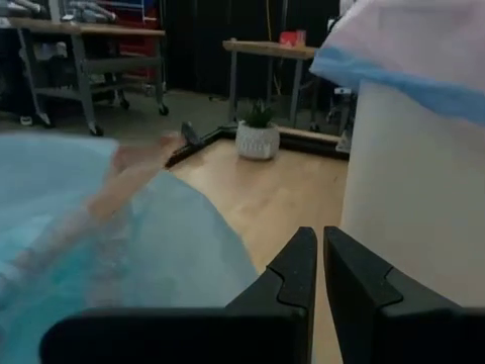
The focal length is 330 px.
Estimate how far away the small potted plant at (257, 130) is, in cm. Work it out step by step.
True span ≈ 13.0 cm
Edge pixels: (257, 101), (257, 159)
Span in pixels = 159 − 101 = 58 px
Depth = focal length × true span ÷ span in pixels = 330 × 13.0 ÷ 58 = 74.0 cm
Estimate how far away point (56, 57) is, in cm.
322.5
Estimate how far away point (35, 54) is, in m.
3.140
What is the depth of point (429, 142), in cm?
25.0
